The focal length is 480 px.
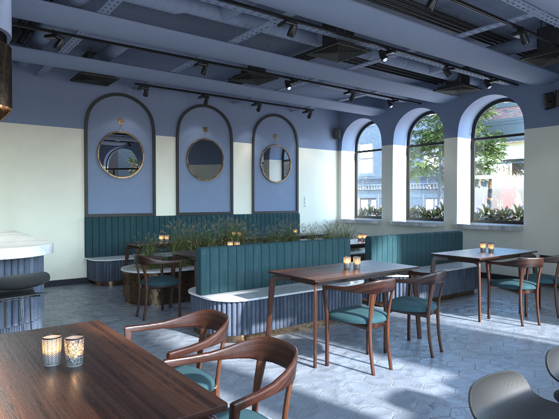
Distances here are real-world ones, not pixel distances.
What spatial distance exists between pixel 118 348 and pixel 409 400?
7.27 feet

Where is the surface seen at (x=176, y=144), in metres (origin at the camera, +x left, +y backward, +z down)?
(2.01, -9.42, -1.27)

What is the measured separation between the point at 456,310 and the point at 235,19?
4.63 metres

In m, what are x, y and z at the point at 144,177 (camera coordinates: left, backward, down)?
(2.52, -9.07, -0.61)

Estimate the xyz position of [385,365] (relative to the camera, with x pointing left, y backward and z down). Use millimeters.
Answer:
(-927, -4224, 1365)

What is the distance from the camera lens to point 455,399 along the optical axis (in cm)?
351

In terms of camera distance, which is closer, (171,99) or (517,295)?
(517,295)

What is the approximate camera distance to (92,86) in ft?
27.8

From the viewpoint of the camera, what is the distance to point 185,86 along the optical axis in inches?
324

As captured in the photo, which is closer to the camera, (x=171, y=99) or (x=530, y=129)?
(x=530, y=129)

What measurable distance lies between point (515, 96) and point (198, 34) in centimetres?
554

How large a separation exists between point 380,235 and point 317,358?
275 centimetres

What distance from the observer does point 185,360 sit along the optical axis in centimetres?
225

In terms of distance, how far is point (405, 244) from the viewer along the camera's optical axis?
704 cm

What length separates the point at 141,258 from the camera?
19.0 feet

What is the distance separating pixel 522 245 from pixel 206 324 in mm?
7270

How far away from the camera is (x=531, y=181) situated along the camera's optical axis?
8.31m

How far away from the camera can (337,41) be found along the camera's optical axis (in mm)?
5970

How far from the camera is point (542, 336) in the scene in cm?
514

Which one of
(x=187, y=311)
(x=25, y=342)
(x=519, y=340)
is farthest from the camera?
(x=187, y=311)

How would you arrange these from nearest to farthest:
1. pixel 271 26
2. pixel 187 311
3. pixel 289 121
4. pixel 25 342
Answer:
pixel 25 342 → pixel 271 26 → pixel 187 311 → pixel 289 121

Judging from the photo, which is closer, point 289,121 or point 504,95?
point 504,95

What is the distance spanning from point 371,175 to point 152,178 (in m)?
5.40
